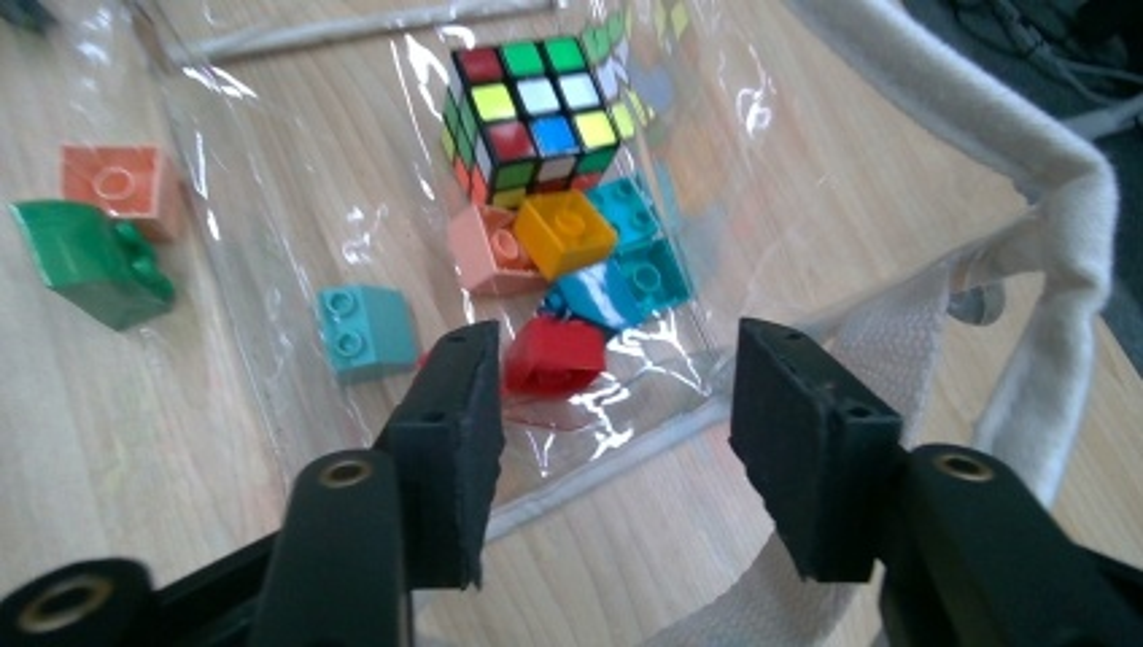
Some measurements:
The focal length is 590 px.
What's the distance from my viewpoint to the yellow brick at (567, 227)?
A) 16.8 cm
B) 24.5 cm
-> B
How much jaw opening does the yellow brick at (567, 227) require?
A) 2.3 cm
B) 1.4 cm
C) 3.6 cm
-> C
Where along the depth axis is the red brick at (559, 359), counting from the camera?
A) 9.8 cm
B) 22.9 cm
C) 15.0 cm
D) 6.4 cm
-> B
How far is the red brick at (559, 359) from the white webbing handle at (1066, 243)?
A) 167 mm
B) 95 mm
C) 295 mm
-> A
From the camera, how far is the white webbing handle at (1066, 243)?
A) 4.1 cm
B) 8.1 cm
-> B
